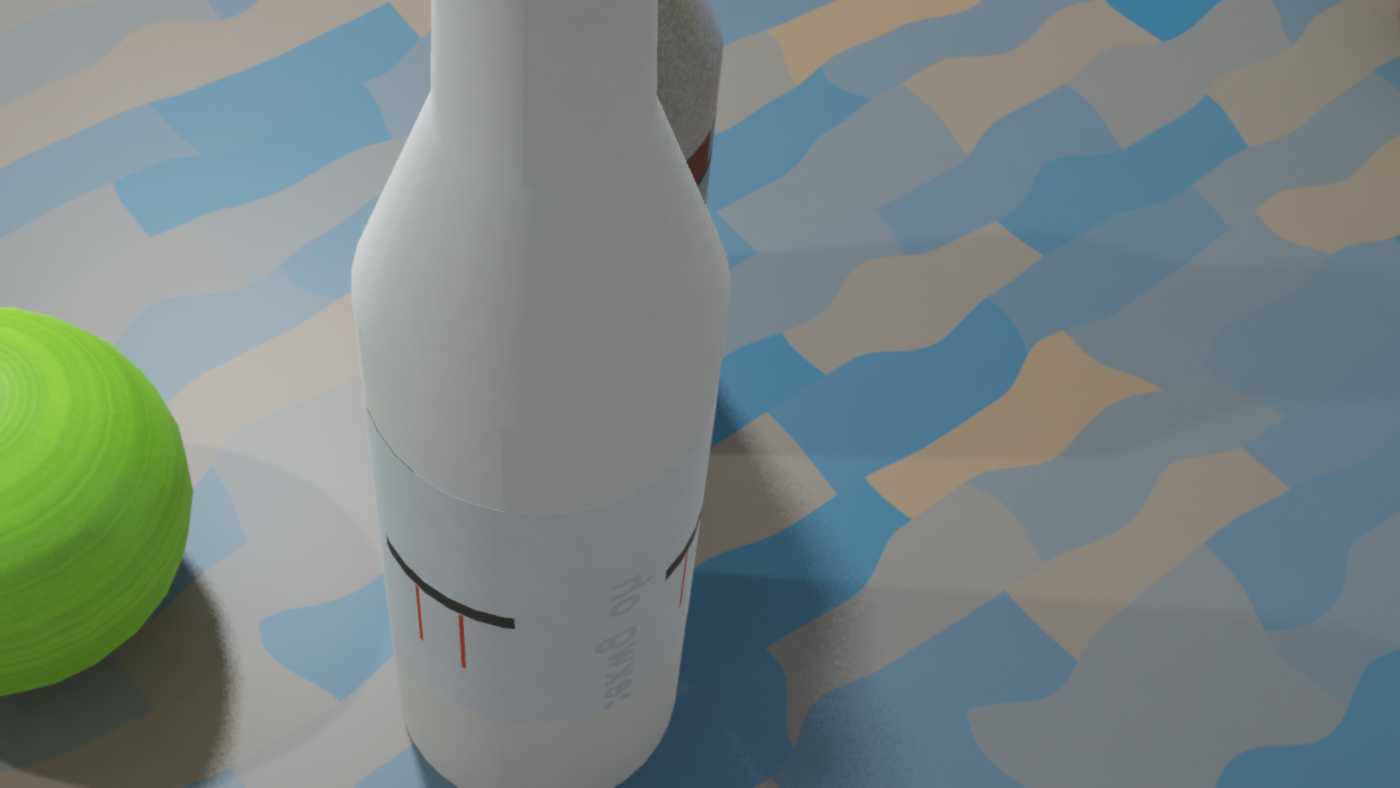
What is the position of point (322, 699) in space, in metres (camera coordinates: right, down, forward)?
(-0.081, 0.065, 0.410)

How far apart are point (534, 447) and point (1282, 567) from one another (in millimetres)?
227

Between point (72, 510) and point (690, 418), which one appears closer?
point (690, 418)

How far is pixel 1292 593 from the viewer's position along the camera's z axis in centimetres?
44.3

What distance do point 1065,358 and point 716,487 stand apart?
9.7 centimetres

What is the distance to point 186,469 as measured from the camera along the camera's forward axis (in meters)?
0.393

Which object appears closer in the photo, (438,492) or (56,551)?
(438,492)

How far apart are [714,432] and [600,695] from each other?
10.8cm

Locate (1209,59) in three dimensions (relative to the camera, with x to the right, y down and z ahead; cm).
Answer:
(14.5, -9.5, 54.5)

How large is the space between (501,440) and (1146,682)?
197mm

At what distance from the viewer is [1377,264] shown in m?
0.505

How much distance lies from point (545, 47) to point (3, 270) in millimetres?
272

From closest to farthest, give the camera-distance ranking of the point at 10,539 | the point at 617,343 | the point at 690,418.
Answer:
the point at 617,343
the point at 690,418
the point at 10,539

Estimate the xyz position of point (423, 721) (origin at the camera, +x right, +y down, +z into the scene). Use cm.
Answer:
(-5.6, 6.6, 38.9)

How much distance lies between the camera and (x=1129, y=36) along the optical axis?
1.800ft

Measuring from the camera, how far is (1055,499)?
0.454 m

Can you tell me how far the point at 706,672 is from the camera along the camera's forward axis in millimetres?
421

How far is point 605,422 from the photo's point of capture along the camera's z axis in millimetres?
289

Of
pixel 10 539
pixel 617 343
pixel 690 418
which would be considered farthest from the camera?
pixel 10 539

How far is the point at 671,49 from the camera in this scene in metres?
0.365

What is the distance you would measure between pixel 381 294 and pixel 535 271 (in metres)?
0.030

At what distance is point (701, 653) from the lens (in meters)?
0.423

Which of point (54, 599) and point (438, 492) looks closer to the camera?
point (438, 492)
